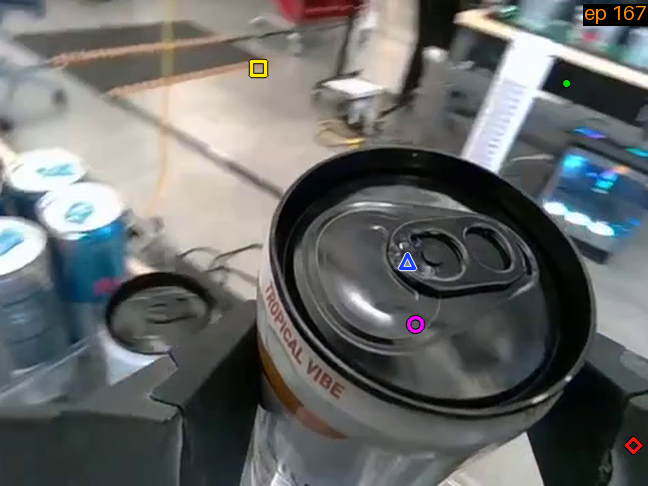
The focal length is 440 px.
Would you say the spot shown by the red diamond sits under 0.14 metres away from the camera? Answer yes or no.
Yes.
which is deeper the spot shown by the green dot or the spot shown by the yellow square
Given the spot shown by the green dot and the spot shown by the yellow square, the farther one from the lens is the spot shown by the yellow square.
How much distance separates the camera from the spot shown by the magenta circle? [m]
From the viewpoint of this photo, the spot shown by the magenta circle is 0.064 metres away.
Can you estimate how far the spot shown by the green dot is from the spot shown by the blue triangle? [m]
Measured point to point, the spot shown by the blue triangle and the spot shown by the green dot are 2.909 metres apart.
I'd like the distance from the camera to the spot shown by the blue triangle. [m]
From the lens, the spot shown by the blue triangle is about 0.069 metres away.
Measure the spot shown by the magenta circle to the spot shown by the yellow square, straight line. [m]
A string stretched from the spot shown by the magenta circle to the spot shown by the yellow square would measure 3.762 metres.
